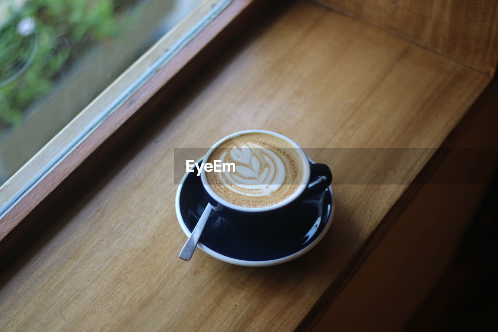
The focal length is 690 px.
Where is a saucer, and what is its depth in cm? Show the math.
Location: (258, 238)
Edge pixels: (179, 221), (324, 234)
Span in the image = √((324 - 179)² + (234 - 221)²) = 146 px
Actual span ≈ 13.7 cm
Distance from the camera = focal length · actual span / span in the image = 690 · 13.7 / 146 = 64.7 cm
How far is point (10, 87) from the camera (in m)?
0.709
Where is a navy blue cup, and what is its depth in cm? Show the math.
Location: (276, 209)
Edge pixels: (209, 202), (331, 178)
Span in the image = √((331 - 209)² + (202 - 178)²) = 124 px
Actual span ≈ 11.3 cm
Distance from the camera = focal length · actual span / span in the image = 690 · 11.3 / 124 = 62.9 cm
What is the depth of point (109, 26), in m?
0.788
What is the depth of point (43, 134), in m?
0.718
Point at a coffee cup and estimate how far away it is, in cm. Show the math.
Location: (261, 174)
Edge pixels: (200, 173), (332, 175)
Span in the image = √((332 - 200)² + (175 - 173)²) = 132 px
Actual span ≈ 12.2 cm
Distance from the camera = focal length · actual span / span in the image = 690 · 12.2 / 132 = 63.8 cm
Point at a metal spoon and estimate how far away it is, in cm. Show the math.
Location: (195, 235)
Edge pixels: (183, 259), (211, 204)
Span in the image = √((211 - 183)² + (259 - 204)²) = 62 px
Actual span ≈ 5.6 cm
Distance from the camera = focal length · actual span / span in the image = 690 · 5.6 / 62 = 62.3 cm
